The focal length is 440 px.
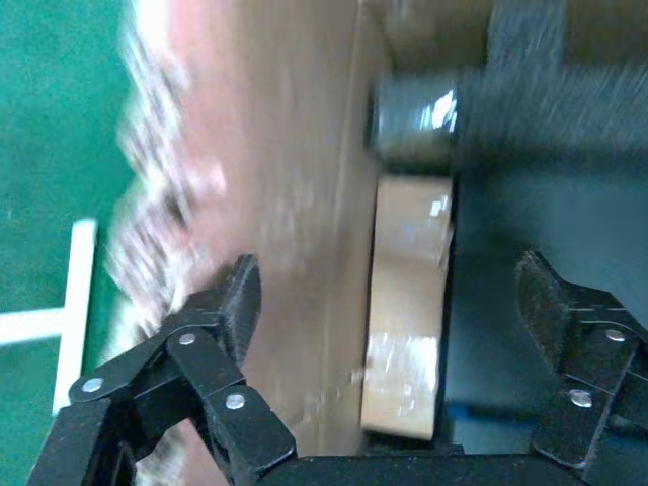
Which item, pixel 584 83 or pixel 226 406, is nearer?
pixel 226 406

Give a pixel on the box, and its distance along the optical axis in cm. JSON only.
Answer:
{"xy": [406, 303], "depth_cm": 29.2}

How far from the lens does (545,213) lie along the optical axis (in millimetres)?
299

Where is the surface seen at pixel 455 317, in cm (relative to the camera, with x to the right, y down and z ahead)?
(9.8, 5.5, 32.0)

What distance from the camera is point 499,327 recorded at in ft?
1.020

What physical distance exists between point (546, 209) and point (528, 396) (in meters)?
0.136

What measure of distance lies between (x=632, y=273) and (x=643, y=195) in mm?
53

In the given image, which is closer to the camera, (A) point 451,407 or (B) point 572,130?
(B) point 572,130

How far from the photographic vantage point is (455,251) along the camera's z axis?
318 millimetres

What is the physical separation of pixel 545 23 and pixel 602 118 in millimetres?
63

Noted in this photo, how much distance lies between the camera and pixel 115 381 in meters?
0.101

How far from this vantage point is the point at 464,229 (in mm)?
317

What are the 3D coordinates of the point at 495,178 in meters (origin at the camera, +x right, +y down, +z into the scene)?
(0.124, -0.046, 0.309)

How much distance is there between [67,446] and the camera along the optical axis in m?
0.084

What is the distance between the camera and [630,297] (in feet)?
0.926

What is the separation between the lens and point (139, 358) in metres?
0.109

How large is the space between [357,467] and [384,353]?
230 millimetres
